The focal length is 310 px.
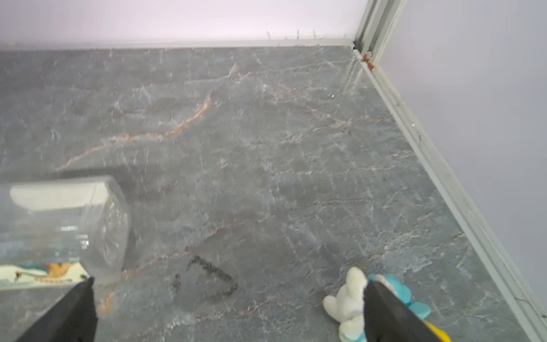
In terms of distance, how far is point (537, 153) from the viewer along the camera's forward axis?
11.67 inches

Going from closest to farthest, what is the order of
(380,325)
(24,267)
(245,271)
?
(380,325), (24,267), (245,271)

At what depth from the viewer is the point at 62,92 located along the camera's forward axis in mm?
323

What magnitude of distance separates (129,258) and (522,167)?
1.131 ft

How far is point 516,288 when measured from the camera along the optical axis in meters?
0.322

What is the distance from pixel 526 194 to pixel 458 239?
0.228ft

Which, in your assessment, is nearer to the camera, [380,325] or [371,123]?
[380,325]

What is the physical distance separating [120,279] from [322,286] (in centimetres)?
15.5

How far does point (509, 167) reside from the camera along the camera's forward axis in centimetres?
32.3

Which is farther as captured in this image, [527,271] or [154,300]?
[527,271]

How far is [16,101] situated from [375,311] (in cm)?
39.3

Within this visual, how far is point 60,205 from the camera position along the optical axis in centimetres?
19.8

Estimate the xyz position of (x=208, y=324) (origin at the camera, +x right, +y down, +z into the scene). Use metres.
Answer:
(-0.049, 0.101, 0.235)

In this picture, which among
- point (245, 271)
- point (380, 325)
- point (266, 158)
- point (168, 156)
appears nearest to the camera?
point (380, 325)

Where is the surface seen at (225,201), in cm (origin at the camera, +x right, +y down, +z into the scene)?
(-4.6, 2.5, 28.8)

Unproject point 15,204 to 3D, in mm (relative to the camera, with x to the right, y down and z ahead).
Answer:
(-176, 22, 195)

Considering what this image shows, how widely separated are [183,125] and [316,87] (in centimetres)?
17.6

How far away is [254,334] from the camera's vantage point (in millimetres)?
238

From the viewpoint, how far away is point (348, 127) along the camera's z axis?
14.43 inches

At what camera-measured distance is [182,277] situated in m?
0.248

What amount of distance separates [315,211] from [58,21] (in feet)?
1.322

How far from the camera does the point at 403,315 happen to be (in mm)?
88

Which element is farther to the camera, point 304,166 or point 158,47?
point 158,47
